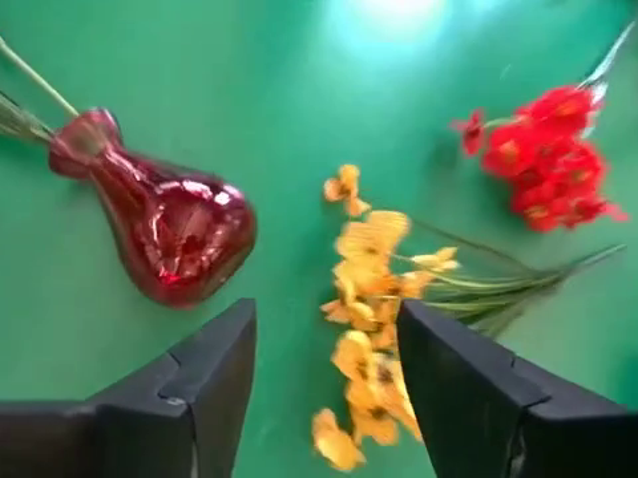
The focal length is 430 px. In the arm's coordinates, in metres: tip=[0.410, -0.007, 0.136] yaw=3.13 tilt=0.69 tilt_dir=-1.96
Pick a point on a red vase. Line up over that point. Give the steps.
Red vase: at (178, 214)
Spot straight below the gripper: (235, 347)
Offset right in the image ~ -0.038 m
Offset up in the image ~ 0.061 m
Image right, in the arm's axes = (cos(yaw), sin(yaw)) = (cos(3.13), sin(3.13)) = (-1.000, 0.012)
Image up, in the arm's axes = (-sin(yaw), cos(yaw)) = (-0.012, -1.000)
Move = offset right * image right + offset up * image up = -0.038 * (-1.000, 0.012) + 0.061 * (-0.012, -1.000) = (0.037, -0.061) m
Target = tip + move = (0.410, -0.007) + (0.037, -0.061) = (0.447, -0.068) m
Distance to move = sqrt(0.037**2 + (-0.061)**2) = 0.071 m
Already lined up (within 0.02 m)? 0.071 >= 0.02, so no
